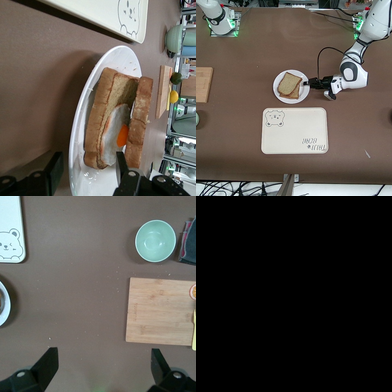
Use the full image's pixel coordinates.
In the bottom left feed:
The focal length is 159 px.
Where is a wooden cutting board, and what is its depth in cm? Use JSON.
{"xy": [173, 310], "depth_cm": 55.2}
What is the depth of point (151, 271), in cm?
54.0
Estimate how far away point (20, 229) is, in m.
0.521
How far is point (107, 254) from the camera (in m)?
0.533
